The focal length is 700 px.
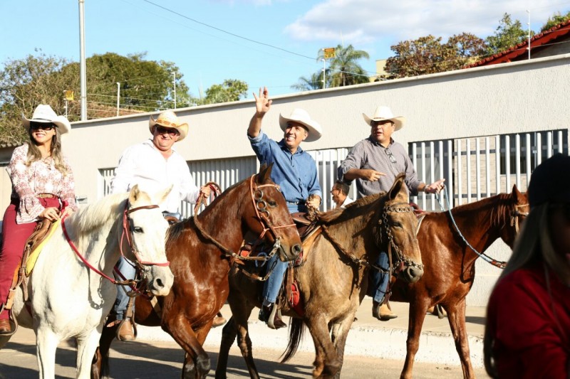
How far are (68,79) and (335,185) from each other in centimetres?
3918

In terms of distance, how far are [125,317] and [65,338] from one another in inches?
40.5

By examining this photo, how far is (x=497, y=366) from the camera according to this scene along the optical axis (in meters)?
2.20

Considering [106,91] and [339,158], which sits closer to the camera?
[339,158]

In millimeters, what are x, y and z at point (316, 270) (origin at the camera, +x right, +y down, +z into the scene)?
(299, 765, 6594)

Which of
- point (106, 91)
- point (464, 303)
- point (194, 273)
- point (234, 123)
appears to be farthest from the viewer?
point (106, 91)

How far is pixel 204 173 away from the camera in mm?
16688

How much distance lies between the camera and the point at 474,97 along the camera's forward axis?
1242 cm

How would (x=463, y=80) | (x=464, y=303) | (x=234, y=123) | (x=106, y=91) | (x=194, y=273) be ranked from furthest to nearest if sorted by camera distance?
(x=106, y=91)
(x=234, y=123)
(x=463, y=80)
(x=464, y=303)
(x=194, y=273)

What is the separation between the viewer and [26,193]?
605 centimetres

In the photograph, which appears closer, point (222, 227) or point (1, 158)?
point (222, 227)

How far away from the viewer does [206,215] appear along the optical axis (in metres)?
6.34

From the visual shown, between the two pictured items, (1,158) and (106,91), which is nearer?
(1,158)

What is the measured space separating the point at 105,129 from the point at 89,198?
75.3 inches

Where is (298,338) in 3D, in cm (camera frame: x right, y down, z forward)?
(14, 159, 746)

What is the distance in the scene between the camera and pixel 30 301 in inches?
224

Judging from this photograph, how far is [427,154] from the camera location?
12.8 metres

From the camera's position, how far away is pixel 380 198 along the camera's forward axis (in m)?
6.62

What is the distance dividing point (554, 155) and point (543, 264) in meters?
0.37

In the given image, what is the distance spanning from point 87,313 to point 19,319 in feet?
2.80

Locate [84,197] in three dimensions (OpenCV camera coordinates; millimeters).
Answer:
(-5162, 202, 18016)

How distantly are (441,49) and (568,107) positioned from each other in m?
33.3

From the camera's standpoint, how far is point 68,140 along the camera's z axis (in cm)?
1958
